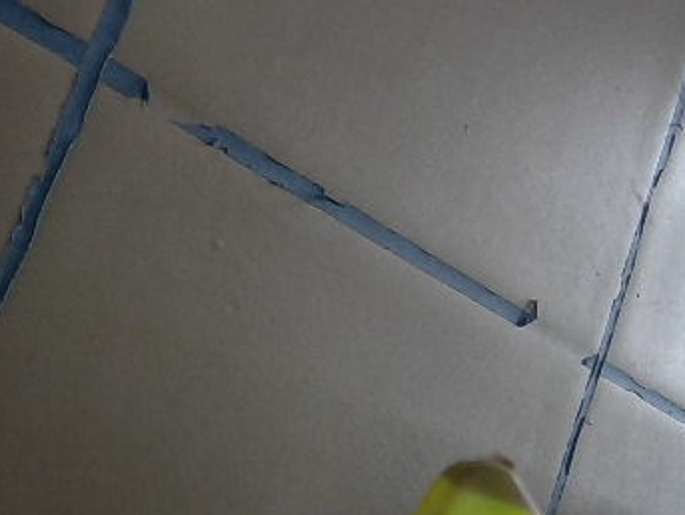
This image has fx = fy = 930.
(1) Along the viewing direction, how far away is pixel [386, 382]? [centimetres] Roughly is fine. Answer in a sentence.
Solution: The distance from the camera to pixel [386, 382] is 47cm.
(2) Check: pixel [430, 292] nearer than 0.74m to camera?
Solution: Yes
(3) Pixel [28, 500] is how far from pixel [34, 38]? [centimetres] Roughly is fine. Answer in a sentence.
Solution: The distance from pixel [34, 38] to pixel [28, 500] is 17cm.
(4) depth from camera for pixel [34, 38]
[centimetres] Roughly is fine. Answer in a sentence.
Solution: The depth of pixel [34, 38] is 33cm.
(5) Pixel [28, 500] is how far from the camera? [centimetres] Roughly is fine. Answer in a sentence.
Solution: Seen from the camera, pixel [28, 500] lies at a depth of 35cm.
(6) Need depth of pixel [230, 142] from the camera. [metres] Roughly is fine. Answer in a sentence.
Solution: Relative to the camera, pixel [230, 142] sits at a depth of 0.39m.
